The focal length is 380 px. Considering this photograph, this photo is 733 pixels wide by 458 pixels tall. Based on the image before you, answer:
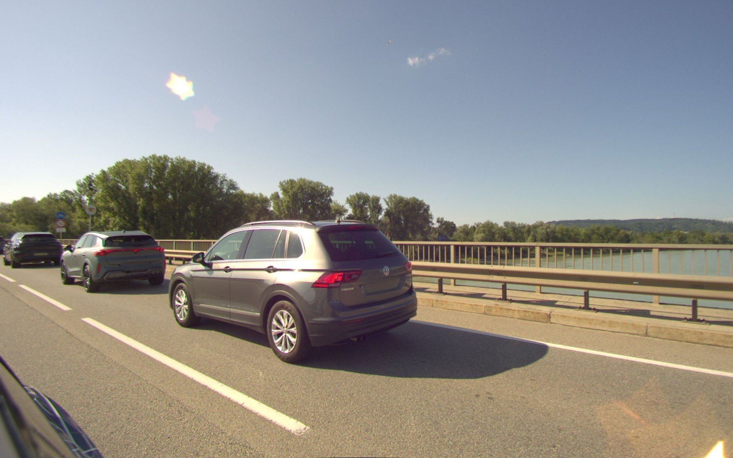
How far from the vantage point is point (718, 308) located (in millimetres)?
6000

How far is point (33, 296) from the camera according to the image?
375 inches

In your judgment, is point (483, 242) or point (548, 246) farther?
point (483, 242)

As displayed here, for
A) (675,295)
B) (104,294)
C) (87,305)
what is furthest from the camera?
(104,294)

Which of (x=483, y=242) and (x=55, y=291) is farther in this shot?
(x=55, y=291)

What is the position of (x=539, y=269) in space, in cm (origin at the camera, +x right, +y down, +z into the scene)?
(357, 81, 761)

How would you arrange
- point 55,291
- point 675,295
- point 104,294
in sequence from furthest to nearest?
point 55,291 → point 104,294 → point 675,295

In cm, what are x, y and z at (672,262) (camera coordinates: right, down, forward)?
(513, 56, 628)

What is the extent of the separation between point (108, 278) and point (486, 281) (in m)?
8.90

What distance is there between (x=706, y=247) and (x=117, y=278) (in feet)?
39.7

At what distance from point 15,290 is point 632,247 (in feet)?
49.8

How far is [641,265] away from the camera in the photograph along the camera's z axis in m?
6.43

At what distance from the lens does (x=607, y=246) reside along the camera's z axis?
6886mm

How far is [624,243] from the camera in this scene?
6.67 m

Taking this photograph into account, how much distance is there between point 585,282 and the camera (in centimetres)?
586

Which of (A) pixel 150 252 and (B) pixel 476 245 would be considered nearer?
(B) pixel 476 245

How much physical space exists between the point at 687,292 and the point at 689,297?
0.45 feet

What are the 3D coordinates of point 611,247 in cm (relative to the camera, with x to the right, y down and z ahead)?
(448, 35, 683)

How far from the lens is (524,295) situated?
7.42 meters

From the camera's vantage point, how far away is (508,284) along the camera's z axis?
700cm

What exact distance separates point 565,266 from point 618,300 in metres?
0.99

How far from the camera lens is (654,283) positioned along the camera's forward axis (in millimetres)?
5283

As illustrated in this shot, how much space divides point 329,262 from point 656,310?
5.31 meters
